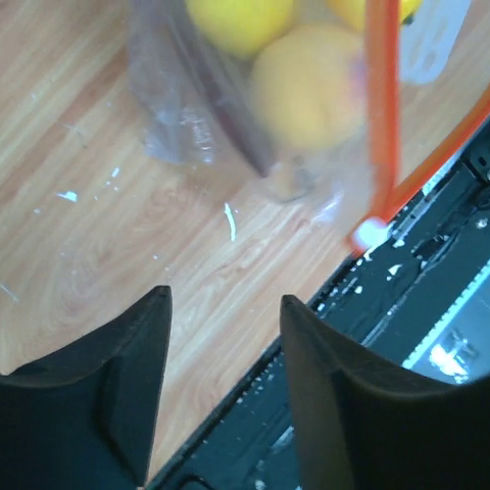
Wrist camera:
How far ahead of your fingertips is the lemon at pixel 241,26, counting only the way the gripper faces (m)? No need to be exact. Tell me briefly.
Looks like 0.17 m.
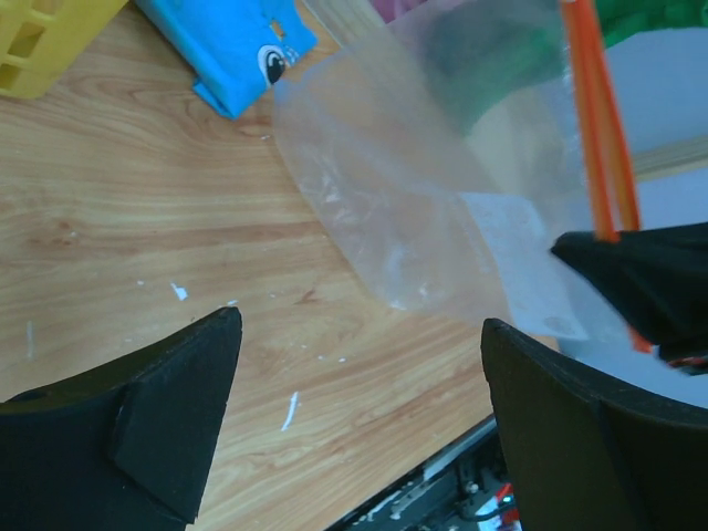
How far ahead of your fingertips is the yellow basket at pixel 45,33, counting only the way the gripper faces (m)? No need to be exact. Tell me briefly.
Looks like 0.13 m.
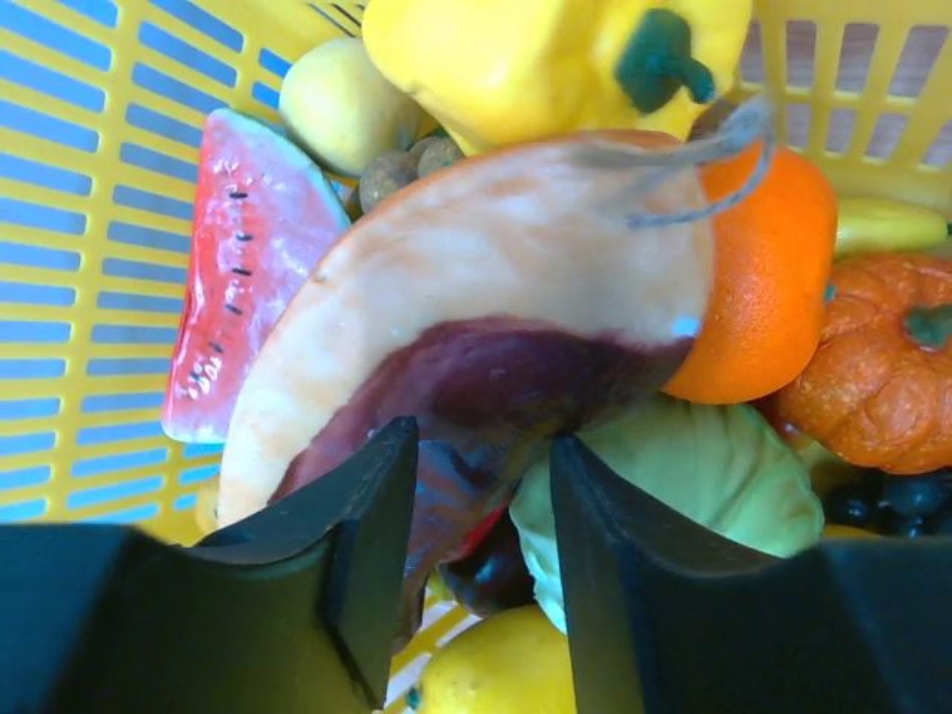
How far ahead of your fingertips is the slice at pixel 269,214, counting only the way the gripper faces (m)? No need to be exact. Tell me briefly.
Looks like 0.13 m.
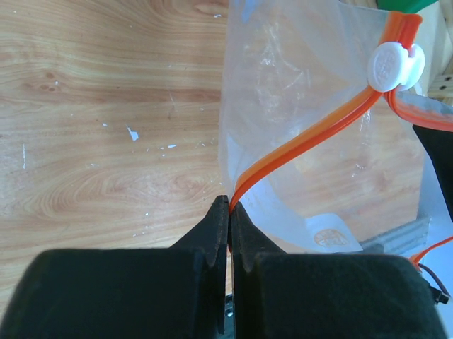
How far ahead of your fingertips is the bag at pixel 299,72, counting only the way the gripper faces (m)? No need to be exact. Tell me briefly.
Looks like 0.26 m.
